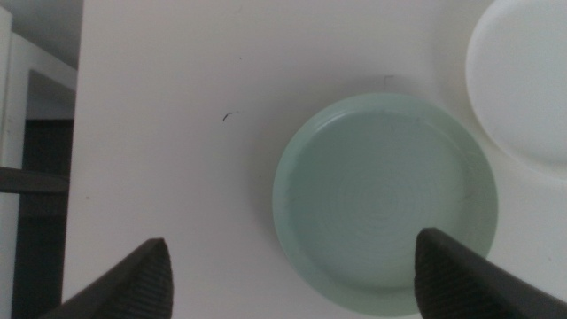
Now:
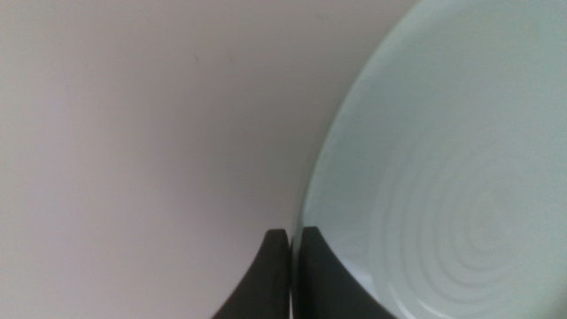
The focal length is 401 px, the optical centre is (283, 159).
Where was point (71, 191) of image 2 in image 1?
[198, 246]
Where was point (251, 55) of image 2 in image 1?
[288, 180]
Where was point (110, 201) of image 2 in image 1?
[216, 251]
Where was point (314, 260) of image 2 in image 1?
on the gripper
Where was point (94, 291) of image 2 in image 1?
[202, 302]
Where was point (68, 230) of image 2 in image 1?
[193, 267]
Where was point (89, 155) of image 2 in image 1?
[209, 228]
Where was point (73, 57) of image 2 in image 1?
[208, 181]
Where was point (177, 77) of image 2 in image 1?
[254, 190]
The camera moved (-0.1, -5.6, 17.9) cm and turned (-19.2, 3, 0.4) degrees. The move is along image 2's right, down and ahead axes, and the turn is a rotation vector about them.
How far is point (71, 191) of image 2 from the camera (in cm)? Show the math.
Same point in image 1: (198, 246)
Lens distortion: small
Without the rotation = (198, 246) rotated by (19.2, -3, -0.4) degrees = (177, 111)
Parallax in x = 177 − 71 = 106 px
Pixels from centre = 177 − 283 = -106 px
Depth = (focal length × move right − pixels from centre × move ahead) / parallax = (401 × (-0.1) − (-106) × 17.9) / 106 = (-40.1 − (-1897.4)) / 106 = 1857.3 / 106 = 17.5 cm
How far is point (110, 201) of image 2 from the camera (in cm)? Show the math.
Same point in image 1: (216, 251)
Lens distortion: small
Without the rotation = (216, 251) rotated by (19.2, -3, -0.4) degrees = (196, 116)
Parallax in x = 196 − 110 = 86 px
Pixels from centre = 196 − 283 = -87 px
Depth = (focal length × move right − pixels from centre × move ahead) / parallax = (401 × (-0.1) − (-87) × 17.9) / 86 = (-40.1 − (-1557.3)) / 86 = 1517.2 / 86 = 17.6 cm
